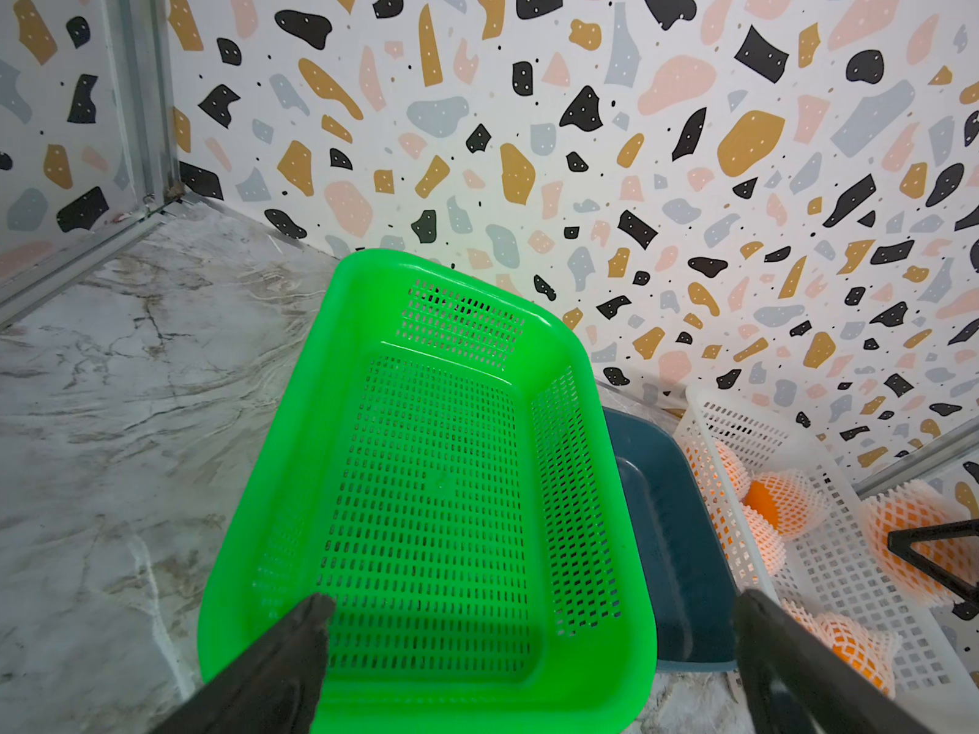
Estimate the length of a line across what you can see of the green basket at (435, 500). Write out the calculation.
Actual span ≈ 26.8 cm
Opposite edges: (262, 450), (651, 611)
Apparent span = √((651 − 262)² + (611 − 450)²) = 421 px
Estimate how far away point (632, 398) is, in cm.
65.9
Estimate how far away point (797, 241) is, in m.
0.49
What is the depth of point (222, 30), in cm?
37.9
